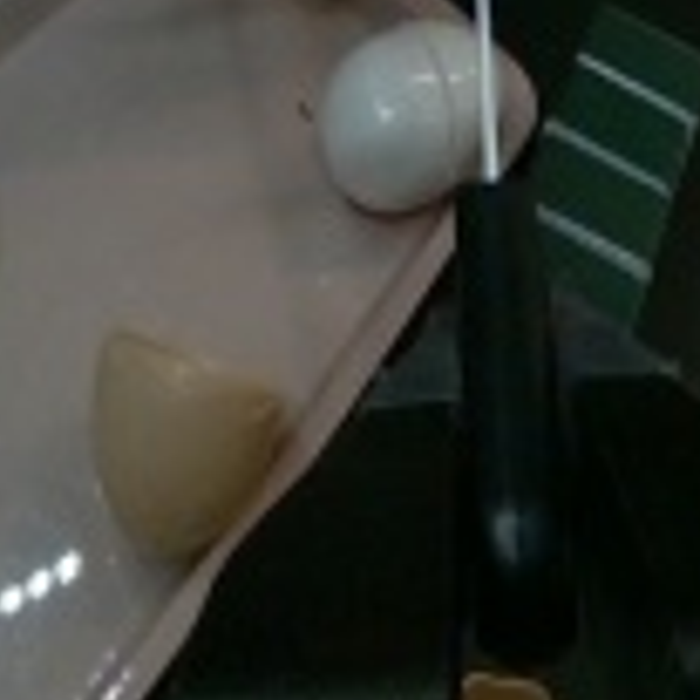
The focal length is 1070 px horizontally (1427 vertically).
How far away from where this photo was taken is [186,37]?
0.38m

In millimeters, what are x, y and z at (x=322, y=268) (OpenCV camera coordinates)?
(-8, -20, 338)

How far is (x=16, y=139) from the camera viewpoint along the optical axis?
0.35m

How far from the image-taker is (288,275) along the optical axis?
1.104ft

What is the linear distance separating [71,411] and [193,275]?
0.05 meters

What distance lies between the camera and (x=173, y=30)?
0.38 metres

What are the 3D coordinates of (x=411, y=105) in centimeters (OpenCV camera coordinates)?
(1.9, -5.8, 33.1)

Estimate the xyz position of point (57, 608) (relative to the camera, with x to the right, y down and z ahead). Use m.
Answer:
(-0.073, 0.048, 0.288)

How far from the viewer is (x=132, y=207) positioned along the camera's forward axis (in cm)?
34.5

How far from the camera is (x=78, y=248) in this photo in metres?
0.34

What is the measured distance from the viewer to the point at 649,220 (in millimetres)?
323

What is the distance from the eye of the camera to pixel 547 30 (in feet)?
1.31

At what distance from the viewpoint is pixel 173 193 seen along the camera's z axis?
1.141ft
